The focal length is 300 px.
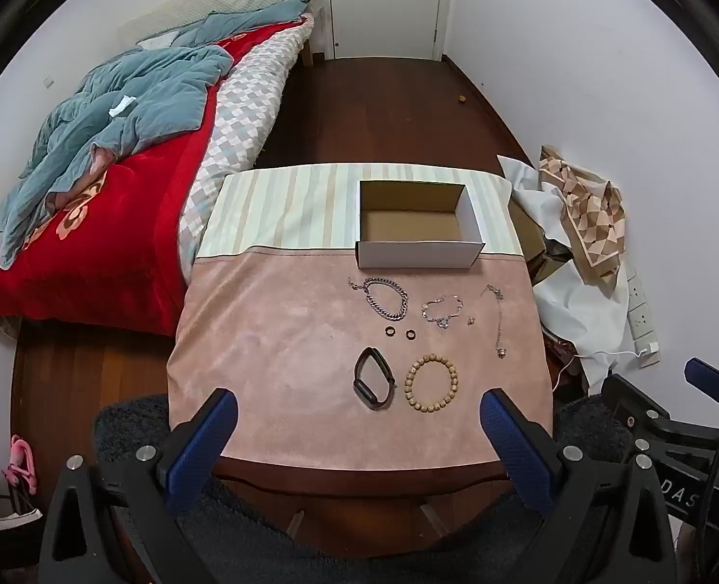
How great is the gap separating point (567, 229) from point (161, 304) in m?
1.165

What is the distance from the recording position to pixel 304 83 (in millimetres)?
1600

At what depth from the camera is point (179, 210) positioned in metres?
0.457

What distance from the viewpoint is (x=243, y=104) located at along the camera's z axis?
2.183 ft

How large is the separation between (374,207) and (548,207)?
685 millimetres

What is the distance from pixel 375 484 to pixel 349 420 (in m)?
0.093

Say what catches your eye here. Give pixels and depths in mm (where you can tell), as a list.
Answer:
- silver chain bracelet [386,299]
- desk [268,362]: 387 mm
- finer bracelet [443,310]
- open cardboard box [419,253]: 418 mm
- wooden bead bracelet [431,384]
- necklace [498,320]

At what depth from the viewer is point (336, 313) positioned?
0.420m

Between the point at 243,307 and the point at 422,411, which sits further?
the point at 243,307

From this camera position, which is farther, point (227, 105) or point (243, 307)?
point (227, 105)

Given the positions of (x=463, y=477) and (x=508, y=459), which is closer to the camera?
(x=508, y=459)

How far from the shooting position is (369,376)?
38.1 cm

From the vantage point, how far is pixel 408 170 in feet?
1.809

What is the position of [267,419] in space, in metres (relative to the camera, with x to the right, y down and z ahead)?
(-0.122, 0.169, 0.352)

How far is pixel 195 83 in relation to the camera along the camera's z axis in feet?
1.914

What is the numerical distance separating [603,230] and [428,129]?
101.8 cm

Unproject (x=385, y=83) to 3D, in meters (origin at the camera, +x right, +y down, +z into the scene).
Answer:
(0.171, -1.365, 1.578)

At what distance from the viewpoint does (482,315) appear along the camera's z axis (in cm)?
41.7
